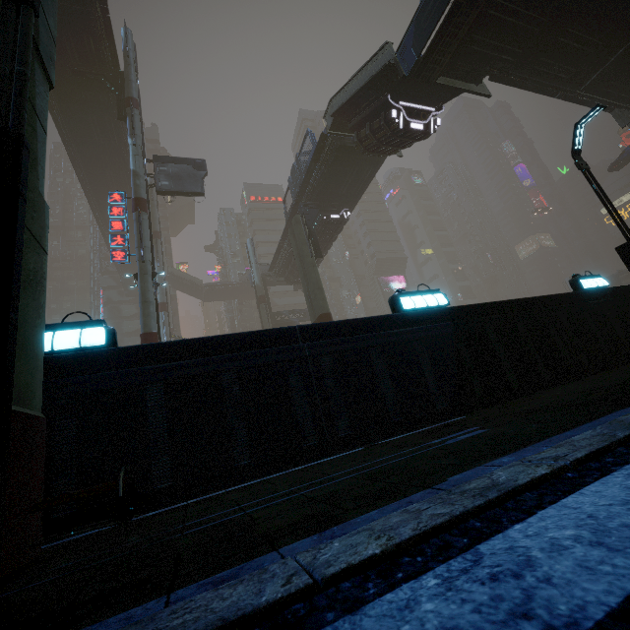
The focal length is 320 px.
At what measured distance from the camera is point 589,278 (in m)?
8.49

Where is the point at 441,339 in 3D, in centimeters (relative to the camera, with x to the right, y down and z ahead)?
(232, 44, 577)

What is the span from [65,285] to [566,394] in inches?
3918

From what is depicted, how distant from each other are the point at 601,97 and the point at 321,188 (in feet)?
58.1

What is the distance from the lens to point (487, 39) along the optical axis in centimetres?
1374

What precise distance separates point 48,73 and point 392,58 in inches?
592

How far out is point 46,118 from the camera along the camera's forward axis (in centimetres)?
410

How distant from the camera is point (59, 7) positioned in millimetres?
20328

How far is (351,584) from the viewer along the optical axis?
96 cm

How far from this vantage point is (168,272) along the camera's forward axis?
53.0 m

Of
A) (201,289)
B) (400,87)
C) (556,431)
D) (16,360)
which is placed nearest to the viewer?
(556,431)

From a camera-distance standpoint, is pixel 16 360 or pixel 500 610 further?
pixel 16 360

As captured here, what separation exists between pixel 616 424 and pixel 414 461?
4.23 feet

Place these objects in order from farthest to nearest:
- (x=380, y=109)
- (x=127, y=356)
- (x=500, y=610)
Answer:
(x=380, y=109) → (x=127, y=356) → (x=500, y=610)

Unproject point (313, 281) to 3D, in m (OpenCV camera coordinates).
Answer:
(-0.10, -2.33, 21.59)

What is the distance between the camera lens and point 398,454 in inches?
121

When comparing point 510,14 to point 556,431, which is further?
point 510,14

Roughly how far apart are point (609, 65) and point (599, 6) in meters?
4.34

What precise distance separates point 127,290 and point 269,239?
29.0m

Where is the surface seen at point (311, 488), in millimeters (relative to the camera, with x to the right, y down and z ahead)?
(-27, 1364, 2473)

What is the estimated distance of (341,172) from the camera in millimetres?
23234

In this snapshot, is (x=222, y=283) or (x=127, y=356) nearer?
(x=127, y=356)

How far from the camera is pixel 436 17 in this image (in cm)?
1205
